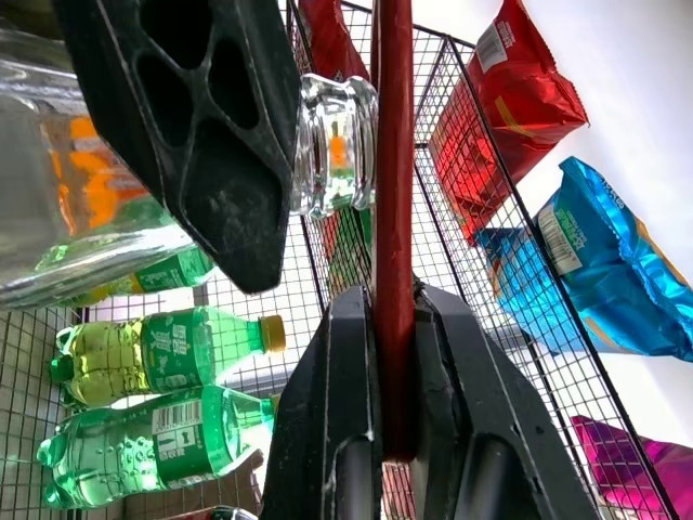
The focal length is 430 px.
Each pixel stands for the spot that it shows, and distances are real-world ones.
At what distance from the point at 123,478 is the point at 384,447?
25.7 cm

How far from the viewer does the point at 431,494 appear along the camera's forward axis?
2.53 inches

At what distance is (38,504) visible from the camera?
0.26 metres

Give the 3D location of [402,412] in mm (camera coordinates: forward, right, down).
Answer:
(72, 10, 26)

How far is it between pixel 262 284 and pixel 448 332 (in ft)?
0.11

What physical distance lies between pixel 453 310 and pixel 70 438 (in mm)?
300

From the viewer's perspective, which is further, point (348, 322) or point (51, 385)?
point (51, 385)

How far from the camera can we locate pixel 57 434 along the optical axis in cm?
28.2

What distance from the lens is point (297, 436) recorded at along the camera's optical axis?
0.06m

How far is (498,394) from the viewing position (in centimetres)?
6.3

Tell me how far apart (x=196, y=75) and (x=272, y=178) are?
18 mm

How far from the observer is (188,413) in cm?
28.0

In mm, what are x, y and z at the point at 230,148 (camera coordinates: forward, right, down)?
(64, -17, -17)

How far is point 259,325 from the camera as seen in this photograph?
348 millimetres

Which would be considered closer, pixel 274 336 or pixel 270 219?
pixel 270 219

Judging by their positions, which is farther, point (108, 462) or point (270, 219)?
point (108, 462)

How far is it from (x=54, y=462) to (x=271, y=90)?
0.31 m

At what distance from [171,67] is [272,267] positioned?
34 millimetres

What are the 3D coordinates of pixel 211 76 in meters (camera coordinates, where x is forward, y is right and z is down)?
(0.062, -0.019, -0.027)

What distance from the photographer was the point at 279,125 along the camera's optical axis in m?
0.07

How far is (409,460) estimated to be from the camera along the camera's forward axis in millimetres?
72
